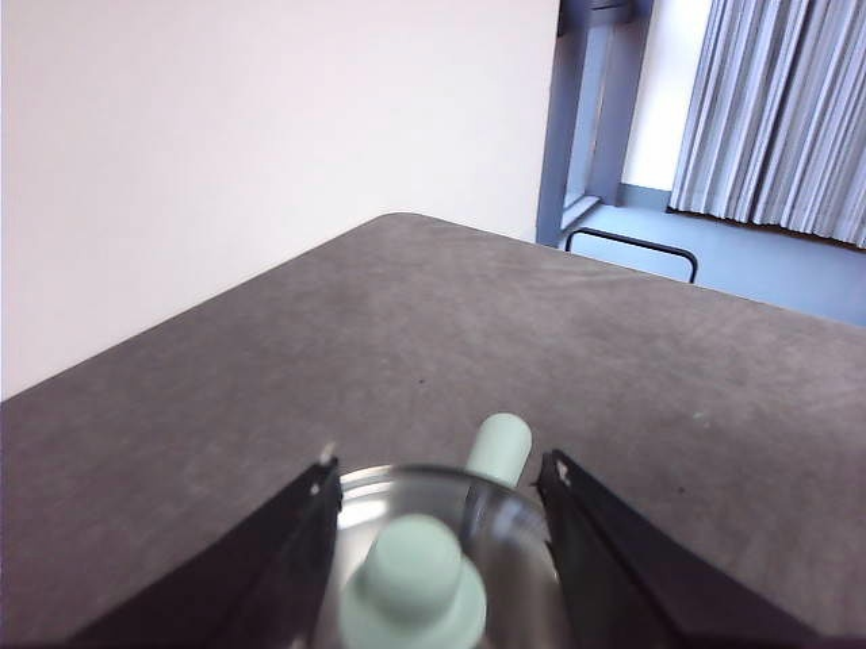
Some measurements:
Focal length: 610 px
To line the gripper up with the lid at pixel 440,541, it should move 0.1 in left and 2.6 in down.
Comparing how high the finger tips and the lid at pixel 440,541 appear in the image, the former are higher.
